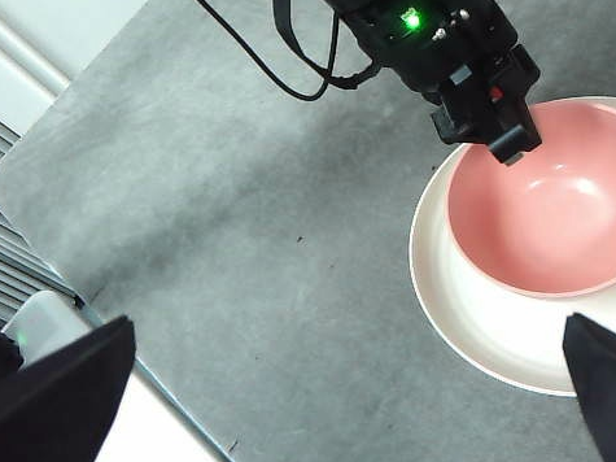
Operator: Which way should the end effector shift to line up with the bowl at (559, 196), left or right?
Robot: Right
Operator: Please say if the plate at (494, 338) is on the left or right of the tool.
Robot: Right
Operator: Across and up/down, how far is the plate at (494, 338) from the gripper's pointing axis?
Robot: 0.089 meters right, 0.141 meters down
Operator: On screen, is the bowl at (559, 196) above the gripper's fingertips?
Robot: Yes
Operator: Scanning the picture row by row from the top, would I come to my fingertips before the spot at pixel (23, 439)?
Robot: Yes
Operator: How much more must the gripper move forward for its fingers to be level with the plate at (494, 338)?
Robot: About 0.199 meters
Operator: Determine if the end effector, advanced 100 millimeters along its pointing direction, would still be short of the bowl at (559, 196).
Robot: Yes
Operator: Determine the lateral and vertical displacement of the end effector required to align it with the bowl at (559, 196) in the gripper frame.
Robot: 0.140 meters right, 0.072 meters down
